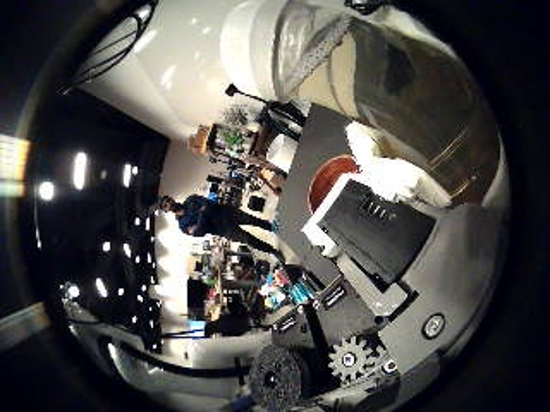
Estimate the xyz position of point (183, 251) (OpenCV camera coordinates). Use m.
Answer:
(-4.306, 2.266, 5.158)

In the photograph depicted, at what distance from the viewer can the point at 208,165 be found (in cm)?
488.5

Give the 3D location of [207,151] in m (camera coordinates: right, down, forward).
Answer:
(-1.170, -0.867, 2.021)

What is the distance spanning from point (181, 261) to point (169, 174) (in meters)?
4.061

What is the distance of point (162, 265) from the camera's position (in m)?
4.791

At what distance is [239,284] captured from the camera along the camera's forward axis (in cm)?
202.7

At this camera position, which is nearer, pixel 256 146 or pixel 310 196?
pixel 310 196

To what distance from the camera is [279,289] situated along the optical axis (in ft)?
4.865

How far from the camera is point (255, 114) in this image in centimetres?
125.7

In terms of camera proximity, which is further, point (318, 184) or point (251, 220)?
point (251, 220)

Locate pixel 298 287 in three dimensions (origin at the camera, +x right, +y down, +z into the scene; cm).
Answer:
(11.1, 42.6, 59.2)

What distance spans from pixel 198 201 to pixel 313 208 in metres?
1.521

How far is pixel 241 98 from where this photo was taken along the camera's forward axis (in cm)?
100.3

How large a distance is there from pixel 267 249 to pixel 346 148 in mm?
1773

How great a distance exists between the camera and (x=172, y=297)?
4972mm

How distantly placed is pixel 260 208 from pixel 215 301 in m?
2.194

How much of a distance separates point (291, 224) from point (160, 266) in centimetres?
769.4

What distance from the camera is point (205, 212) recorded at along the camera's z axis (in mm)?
1429

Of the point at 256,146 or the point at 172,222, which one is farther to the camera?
the point at 172,222

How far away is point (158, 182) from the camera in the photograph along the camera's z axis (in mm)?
4268

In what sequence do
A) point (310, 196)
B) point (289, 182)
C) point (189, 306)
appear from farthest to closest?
1. point (189, 306)
2. point (289, 182)
3. point (310, 196)

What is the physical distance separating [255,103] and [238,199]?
4664mm

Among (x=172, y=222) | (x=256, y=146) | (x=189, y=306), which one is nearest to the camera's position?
(x=256, y=146)
